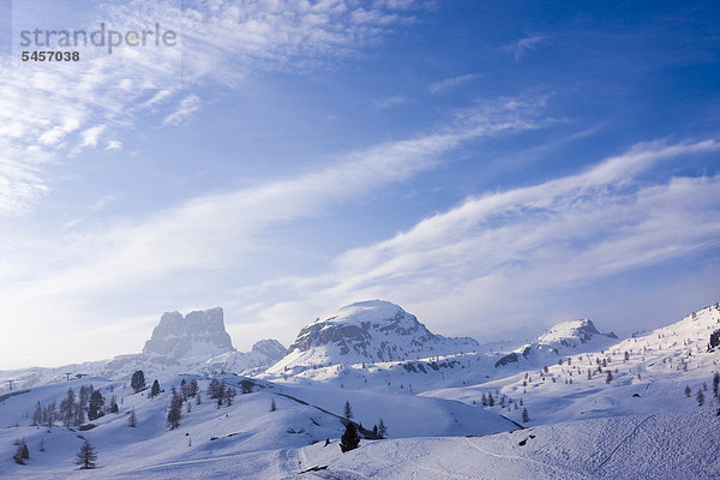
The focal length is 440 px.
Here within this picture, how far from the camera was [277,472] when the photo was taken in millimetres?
47812

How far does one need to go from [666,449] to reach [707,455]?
2542 millimetres

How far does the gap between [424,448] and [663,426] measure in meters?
21.5

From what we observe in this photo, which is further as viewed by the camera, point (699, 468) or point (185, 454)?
point (185, 454)

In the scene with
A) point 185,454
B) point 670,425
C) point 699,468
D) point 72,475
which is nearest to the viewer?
point 699,468

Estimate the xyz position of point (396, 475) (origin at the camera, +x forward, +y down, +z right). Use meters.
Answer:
(36.78, 19.70, 3.06)

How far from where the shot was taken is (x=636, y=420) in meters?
36.5

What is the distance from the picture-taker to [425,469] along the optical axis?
122 feet

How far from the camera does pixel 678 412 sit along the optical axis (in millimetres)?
36469

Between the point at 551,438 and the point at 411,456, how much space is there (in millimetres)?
13231

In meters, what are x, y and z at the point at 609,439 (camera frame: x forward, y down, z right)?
(34.19, 15.52, 19.34)

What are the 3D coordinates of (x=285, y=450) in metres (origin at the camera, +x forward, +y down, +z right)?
(62.12, 29.72, -10.59)

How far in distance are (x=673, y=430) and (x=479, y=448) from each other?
50.4ft

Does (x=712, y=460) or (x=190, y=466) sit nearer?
(x=712, y=460)

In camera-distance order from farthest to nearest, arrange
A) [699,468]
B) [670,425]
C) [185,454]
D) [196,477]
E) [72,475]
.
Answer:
[185,454], [72,475], [196,477], [670,425], [699,468]

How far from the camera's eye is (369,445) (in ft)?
165

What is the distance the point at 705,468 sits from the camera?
27297mm

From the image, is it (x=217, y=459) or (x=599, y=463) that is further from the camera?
(x=217, y=459)

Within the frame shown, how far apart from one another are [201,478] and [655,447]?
142 ft

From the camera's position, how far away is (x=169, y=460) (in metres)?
71.6

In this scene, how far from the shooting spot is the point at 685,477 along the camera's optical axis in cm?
2695

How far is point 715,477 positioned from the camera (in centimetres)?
2633

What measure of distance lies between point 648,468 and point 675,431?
19.4 ft
